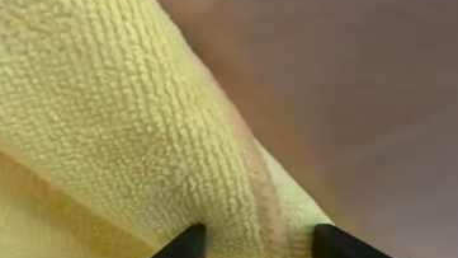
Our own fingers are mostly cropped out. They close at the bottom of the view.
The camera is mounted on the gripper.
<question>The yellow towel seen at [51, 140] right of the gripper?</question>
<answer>No</answer>
